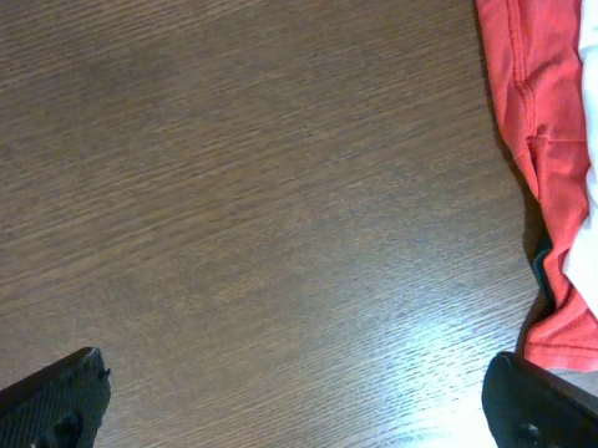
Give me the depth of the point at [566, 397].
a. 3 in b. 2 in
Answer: a.
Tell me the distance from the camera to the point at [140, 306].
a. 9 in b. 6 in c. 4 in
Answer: a.
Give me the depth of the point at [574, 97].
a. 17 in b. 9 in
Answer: b.
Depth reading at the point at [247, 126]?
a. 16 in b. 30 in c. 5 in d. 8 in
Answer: d.
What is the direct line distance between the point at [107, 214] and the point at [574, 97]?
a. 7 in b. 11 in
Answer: b.
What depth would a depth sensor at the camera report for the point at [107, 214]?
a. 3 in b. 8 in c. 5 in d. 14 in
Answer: b.
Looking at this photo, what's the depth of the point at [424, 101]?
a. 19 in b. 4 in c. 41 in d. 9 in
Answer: d.
